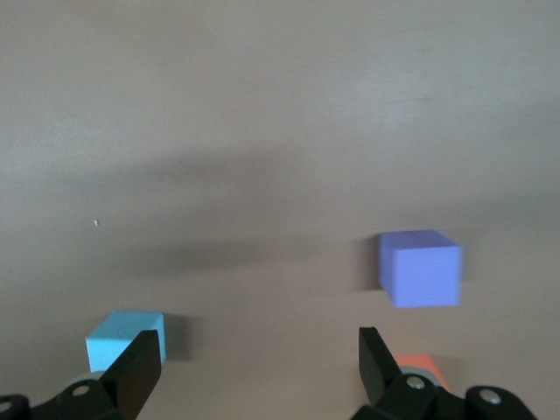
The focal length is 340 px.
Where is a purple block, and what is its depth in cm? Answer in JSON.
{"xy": [419, 267], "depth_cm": 31.9}
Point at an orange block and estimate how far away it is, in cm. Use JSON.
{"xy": [424, 366], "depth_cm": 39.4}
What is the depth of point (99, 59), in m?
0.35
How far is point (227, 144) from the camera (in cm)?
36.3
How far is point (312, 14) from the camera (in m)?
0.33
